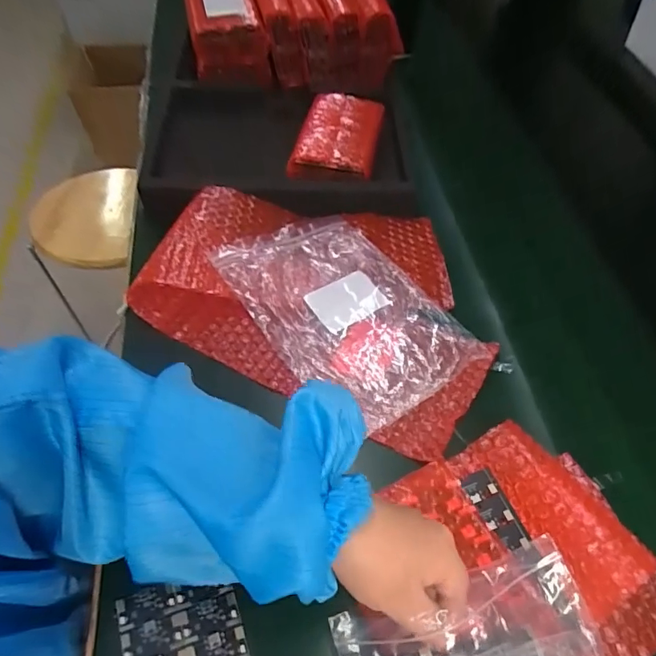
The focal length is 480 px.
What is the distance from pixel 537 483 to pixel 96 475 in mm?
285

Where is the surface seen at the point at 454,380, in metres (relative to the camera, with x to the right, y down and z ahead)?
(0.112, 0.048, 0.410)

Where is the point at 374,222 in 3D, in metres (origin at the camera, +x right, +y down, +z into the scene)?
(0.054, -0.112, 0.557)

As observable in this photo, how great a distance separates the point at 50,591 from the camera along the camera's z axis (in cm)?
26.0

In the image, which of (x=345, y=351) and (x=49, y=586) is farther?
(x=345, y=351)

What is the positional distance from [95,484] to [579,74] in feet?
4.534

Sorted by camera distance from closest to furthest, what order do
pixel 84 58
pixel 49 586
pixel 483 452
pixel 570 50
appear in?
pixel 49 586
pixel 483 452
pixel 570 50
pixel 84 58

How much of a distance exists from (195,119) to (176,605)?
0.600 metres

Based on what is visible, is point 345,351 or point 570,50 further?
point 570,50

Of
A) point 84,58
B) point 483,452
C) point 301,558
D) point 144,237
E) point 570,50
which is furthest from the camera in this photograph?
point 84,58

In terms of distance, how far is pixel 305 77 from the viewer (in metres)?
0.789

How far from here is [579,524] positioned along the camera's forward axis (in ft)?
0.972

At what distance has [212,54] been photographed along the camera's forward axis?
71.3 centimetres

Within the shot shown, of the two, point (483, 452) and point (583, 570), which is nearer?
point (583, 570)

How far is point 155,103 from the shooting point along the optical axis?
2.411ft

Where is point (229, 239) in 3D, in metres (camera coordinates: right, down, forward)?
(-0.095, -0.083, 0.510)

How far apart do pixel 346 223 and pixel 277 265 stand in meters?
0.107

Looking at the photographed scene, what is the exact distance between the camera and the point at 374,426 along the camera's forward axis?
15.11 inches

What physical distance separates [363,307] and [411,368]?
0.085 metres

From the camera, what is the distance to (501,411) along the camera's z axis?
0.381 m

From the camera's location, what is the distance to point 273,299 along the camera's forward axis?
0.467 m

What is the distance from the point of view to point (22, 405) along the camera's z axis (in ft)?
0.705

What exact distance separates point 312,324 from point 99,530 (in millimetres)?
259
